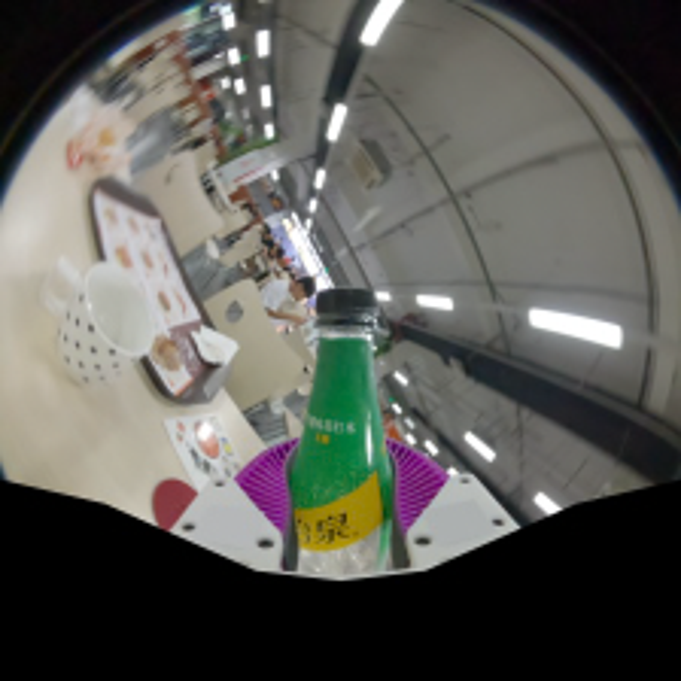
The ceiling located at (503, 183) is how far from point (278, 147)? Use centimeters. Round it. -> I get 615 cm.
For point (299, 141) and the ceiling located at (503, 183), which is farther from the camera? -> Point (299, 141) is deeper.
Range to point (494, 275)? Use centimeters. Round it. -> It's 341 cm away.
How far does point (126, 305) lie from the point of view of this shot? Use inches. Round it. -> The camera is 7 in from point (126, 305).
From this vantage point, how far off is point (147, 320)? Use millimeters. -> Depth: 199 mm.
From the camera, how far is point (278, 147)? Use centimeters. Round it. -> Its depth is about 578 cm.
